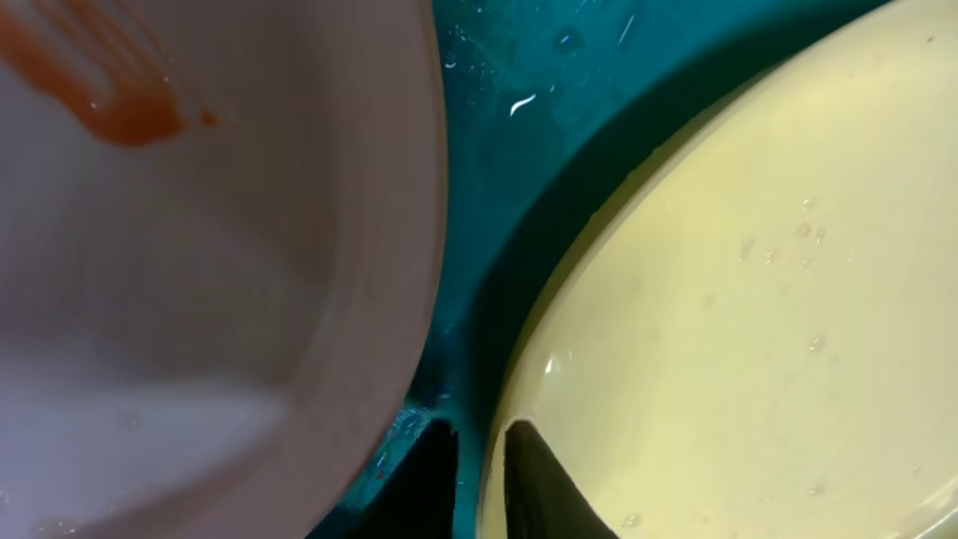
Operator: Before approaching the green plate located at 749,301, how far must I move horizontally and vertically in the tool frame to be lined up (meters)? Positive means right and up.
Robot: (0.058, 0.021)
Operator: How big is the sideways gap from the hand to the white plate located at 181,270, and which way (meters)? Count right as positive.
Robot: -0.049
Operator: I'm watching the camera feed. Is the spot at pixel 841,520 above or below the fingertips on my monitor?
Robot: below
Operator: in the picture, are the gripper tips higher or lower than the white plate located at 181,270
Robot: lower
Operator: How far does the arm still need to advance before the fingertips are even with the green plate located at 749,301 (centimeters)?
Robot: 1.9
